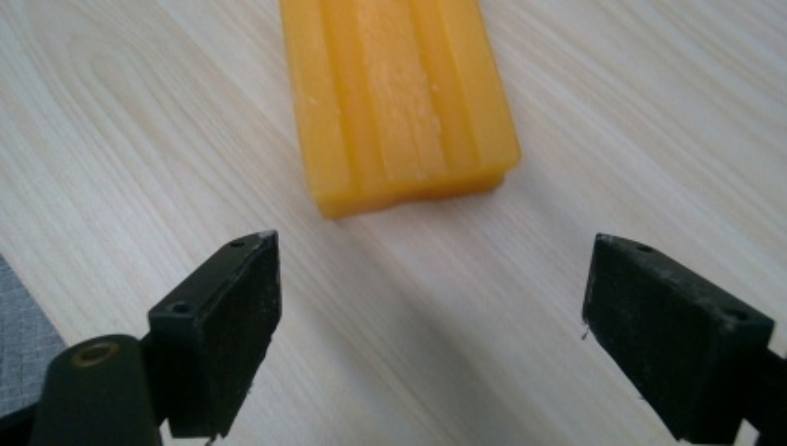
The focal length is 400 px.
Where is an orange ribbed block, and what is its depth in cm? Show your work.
Pixel: (405, 125)
Endpoints: (296, 111), (497, 75)
Size in the image = sqrt((497 - 296)**2 + (111 - 75)**2) = 204 px
Actual size ~ 6.9 cm
Depth = focal length * actual size / size in the image = 400 * 6.9 / 204 = 13.5 cm
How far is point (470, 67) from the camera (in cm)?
13.8
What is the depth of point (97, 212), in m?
0.15
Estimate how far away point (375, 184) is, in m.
0.13
